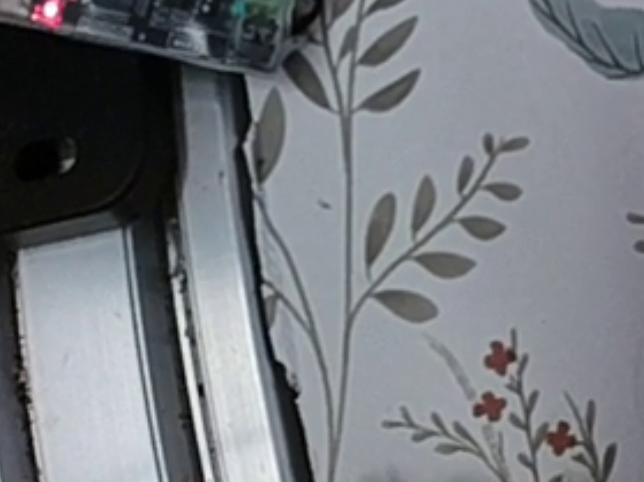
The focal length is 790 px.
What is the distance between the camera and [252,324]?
0.112 metres

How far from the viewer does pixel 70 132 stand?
113 millimetres

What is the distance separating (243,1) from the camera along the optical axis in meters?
0.105

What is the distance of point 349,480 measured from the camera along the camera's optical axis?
0.105 m

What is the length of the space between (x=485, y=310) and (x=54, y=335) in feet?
0.215

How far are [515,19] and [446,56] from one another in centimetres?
1.2

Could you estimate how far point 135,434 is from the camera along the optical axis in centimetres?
11.3

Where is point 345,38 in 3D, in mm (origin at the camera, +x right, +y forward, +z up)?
(3, 117, 31)

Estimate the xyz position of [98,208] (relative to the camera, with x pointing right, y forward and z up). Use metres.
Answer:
(-0.032, 0.111, 0.004)

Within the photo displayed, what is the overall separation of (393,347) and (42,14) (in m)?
0.069

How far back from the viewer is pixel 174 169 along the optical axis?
0.119 metres

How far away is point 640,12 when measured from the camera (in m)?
0.108

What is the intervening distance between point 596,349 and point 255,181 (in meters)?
0.054

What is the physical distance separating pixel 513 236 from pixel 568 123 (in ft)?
0.060

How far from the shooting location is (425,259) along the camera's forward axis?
0.108 meters

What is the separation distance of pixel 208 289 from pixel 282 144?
0.078 ft

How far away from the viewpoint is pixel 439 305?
107 mm

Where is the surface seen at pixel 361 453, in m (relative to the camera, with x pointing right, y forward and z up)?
(0.005, 0.106, -0.029)
